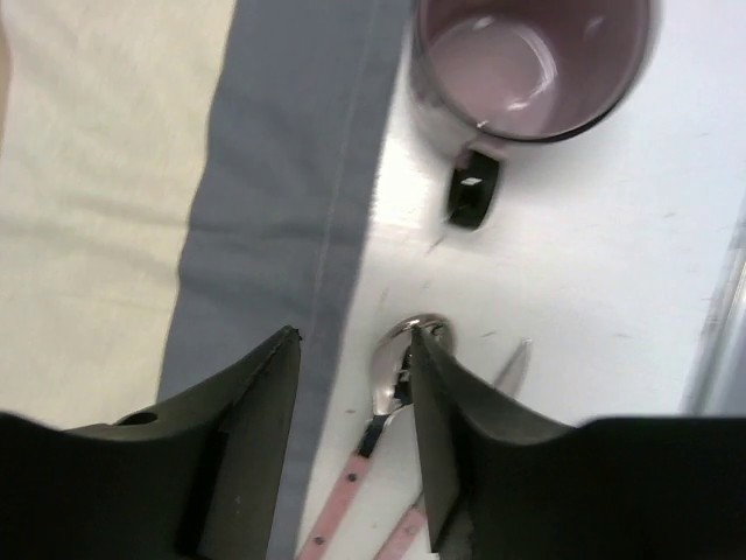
Robot self-check: advance 320 millimeters in gripper direction; still short of the pink ceramic mug at (x=506, y=70)?
no
Do I correct left or right to get aligned with the pink ceramic mug at (x=506, y=70)?
right
